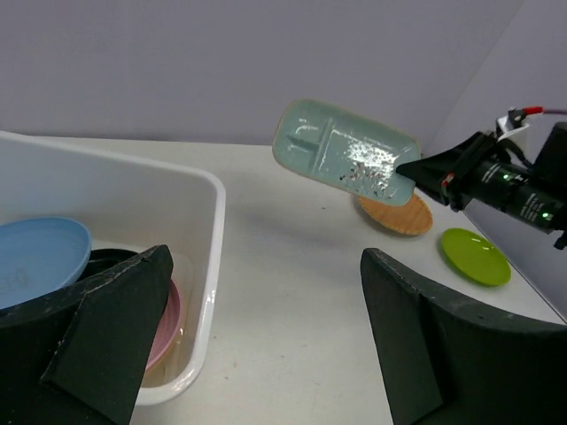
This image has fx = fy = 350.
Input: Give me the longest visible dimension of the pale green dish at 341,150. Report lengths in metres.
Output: 0.181
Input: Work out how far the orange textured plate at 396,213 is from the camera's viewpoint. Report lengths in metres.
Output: 0.755
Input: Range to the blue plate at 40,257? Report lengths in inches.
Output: 15.7
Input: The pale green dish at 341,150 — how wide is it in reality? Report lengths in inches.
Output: 4.3
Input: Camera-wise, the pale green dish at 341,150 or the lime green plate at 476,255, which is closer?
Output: pale green dish
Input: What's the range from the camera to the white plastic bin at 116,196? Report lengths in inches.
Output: 17.5
